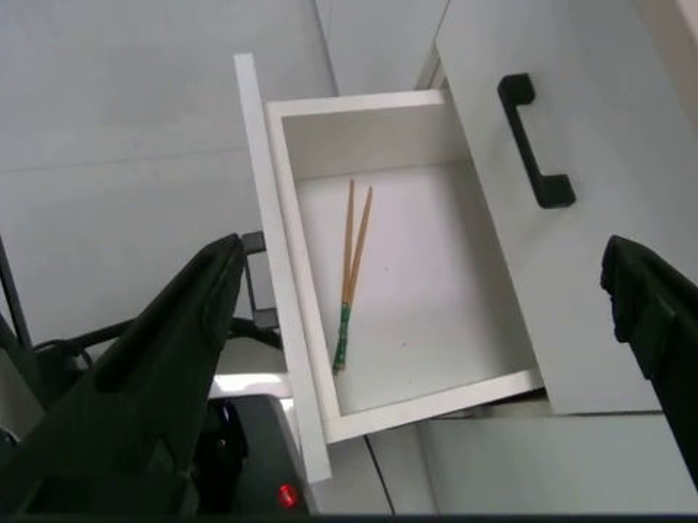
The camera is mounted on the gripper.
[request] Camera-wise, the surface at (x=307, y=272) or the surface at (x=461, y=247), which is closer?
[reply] The surface at (x=307, y=272).
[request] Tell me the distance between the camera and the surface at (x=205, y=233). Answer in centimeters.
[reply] About 93.0 cm.
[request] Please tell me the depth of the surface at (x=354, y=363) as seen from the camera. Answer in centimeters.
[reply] 52.0 cm or so.
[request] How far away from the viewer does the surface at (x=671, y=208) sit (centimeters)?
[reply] The depth is 21.9 cm.
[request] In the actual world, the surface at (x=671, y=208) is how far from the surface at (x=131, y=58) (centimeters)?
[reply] Somewhere around 110.4 cm.
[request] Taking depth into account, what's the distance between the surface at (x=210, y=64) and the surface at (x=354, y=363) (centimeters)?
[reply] Best guess: 80.7 cm.
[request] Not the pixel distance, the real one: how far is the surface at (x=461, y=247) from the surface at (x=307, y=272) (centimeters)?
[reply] About 21.0 cm apart.
